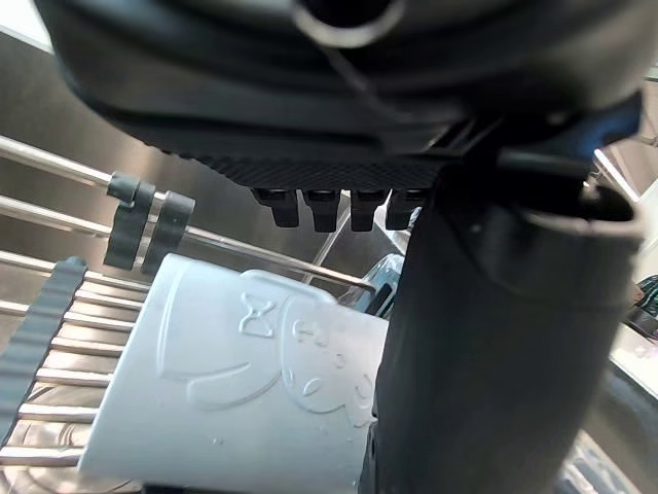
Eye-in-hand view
**Question:** Please give distance of the point at (122, 390) from the cup at (226, 382).
**Answer:** About 2.7cm.

**Question:** Answer this for the image: the point at (150, 458) closer to the camera than the point at (341, 149)? Write 1 for yes and 0 for no.
**Answer:** 0

**Question:** Depth to the cup at (226, 382), please.
**Answer:** About 9.8cm.

